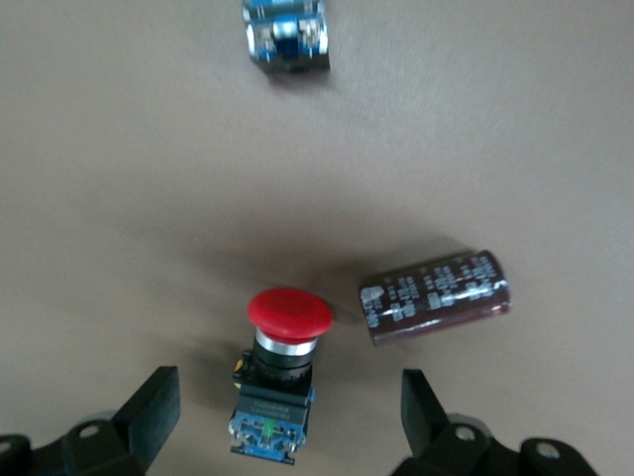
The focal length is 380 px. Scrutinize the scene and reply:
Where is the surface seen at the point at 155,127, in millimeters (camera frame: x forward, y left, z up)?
(179, 77, 53)

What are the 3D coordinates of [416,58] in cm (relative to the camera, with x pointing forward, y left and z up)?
(16.6, -4.2, 7.9)

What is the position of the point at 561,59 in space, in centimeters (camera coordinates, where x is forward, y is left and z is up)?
(16.3, -10.4, 7.7)

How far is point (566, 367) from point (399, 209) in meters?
0.118

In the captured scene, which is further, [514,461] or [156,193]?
[156,193]

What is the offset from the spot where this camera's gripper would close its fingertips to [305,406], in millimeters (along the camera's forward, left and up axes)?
(10, -5, -16)

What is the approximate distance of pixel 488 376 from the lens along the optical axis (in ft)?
0.641

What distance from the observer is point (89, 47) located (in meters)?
0.173

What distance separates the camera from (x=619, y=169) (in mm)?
171

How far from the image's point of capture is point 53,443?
0.352ft

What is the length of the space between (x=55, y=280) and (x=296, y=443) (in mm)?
148

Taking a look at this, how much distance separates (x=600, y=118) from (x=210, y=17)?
178mm

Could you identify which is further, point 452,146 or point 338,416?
point 338,416

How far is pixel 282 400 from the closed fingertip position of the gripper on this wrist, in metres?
0.016

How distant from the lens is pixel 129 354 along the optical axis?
0.204 meters

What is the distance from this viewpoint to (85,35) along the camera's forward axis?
0.565 ft

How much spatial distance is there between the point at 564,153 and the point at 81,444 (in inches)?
8.22

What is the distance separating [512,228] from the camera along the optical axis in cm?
17.9

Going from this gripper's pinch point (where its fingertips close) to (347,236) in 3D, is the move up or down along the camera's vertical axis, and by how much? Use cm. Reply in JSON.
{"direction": "up", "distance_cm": 6.1}

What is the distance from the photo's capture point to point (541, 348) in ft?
0.626

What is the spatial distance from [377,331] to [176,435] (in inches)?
5.31

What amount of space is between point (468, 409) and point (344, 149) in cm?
14.8

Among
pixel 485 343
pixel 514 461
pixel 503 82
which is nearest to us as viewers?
pixel 514 461

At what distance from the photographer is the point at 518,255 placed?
18.1cm

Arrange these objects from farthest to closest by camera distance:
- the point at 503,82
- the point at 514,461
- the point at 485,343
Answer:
the point at 485,343 → the point at 503,82 → the point at 514,461

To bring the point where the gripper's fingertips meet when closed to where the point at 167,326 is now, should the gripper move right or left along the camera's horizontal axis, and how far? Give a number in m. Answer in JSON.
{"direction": "left", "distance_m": 0.068}

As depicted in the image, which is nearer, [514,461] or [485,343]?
[514,461]
